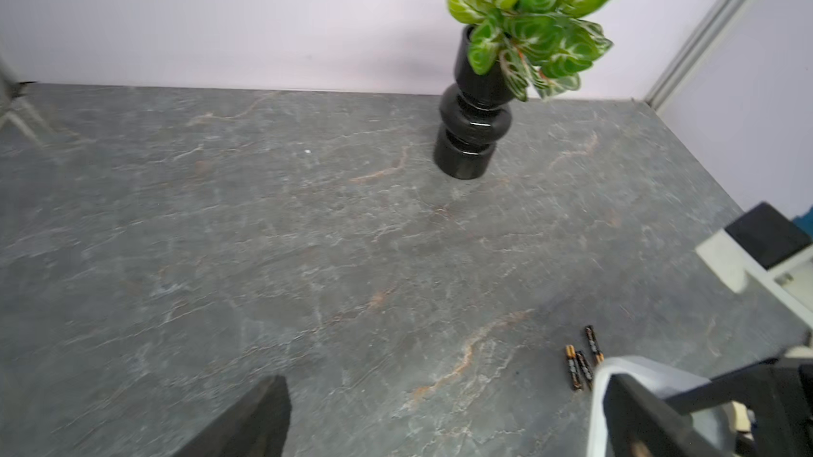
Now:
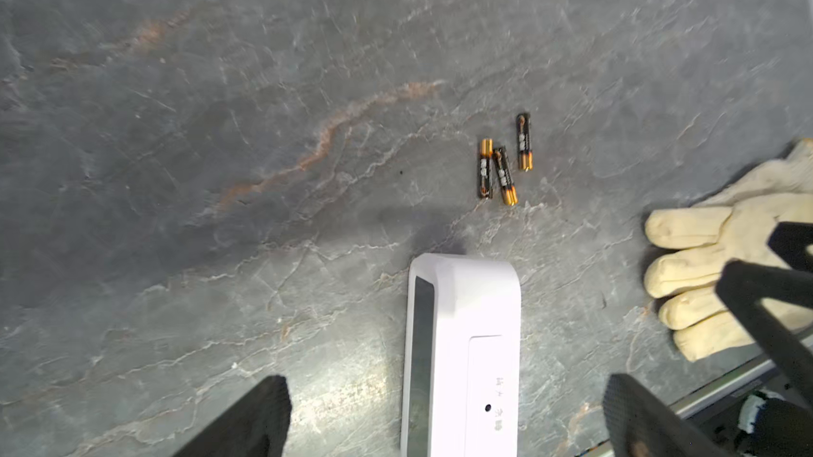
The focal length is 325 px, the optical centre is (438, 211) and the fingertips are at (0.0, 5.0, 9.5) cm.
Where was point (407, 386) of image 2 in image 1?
out of view
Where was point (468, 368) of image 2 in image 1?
out of view
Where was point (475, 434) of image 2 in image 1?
out of view
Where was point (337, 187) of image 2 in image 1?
[479, 385]
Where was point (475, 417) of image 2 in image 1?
out of view
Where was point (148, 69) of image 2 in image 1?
[377, 317]
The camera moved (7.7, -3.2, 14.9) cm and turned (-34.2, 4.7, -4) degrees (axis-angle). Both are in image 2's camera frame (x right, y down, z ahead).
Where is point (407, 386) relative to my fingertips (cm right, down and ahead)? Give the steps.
In image 1: out of view, so can't triangulate
Estimated depth: about 21.7 cm
Right of the camera: about -2.1 cm
Down from the camera: about 10.9 cm
From the fingertips = (right, down, depth) - fingertips = (-2.1, 10.9, 21.7) - (0.0, 5.0, 9.5) = (-2.1, 5.9, 12.2) cm
Would the fingertips close on that exact spot? no
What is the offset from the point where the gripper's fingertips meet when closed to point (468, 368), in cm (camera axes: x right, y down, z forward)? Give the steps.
In image 1: out of view, so can't triangulate
Estimated depth: about 16.3 cm
Right of the camera: about 1.5 cm
Down from the camera: about 7.4 cm
From the fingertips = (right, down, depth) - fingertips = (1.5, 7.4, 16.3) - (0.0, 5.0, 9.5) = (1.5, 2.4, 6.8) cm
Would the fingertips close on that exact spot? no
